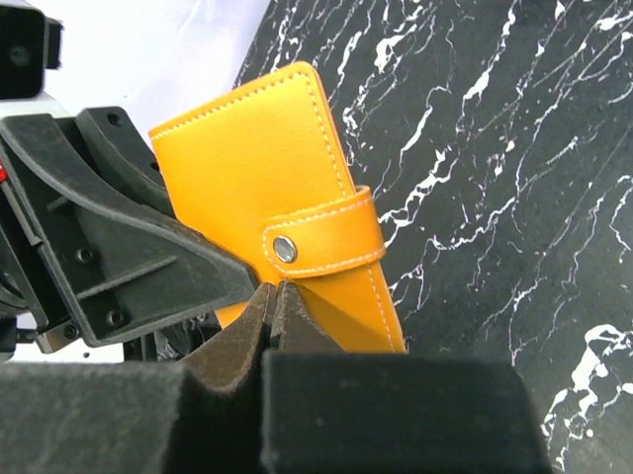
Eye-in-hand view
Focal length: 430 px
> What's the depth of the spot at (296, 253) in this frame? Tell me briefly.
The distance between the lens and the spot at (296, 253) is 5.2 in.
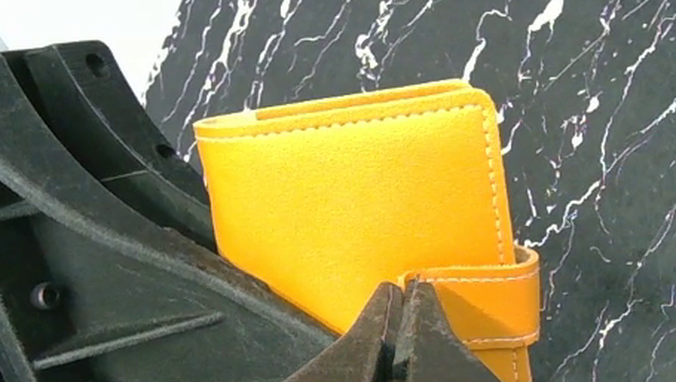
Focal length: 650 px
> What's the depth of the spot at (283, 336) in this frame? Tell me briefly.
The distance between the lens and the spot at (283, 336) is 6.5 in.
